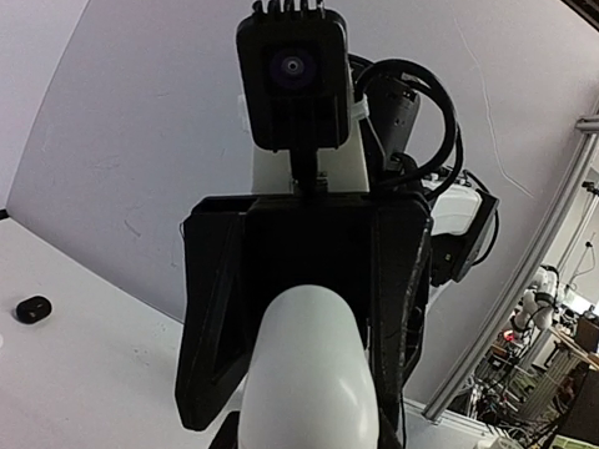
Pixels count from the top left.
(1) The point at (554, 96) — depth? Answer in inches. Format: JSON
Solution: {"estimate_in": 29.0}
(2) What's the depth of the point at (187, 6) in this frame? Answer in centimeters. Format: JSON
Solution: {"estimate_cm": 71.7}
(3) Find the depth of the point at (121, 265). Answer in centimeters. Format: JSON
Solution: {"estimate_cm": 81.5}
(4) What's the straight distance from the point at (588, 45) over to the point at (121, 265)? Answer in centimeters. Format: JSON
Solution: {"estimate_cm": 109.3}
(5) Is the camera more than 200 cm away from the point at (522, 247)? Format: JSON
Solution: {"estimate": false}
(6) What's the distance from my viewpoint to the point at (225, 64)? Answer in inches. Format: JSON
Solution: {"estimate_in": 29.1}
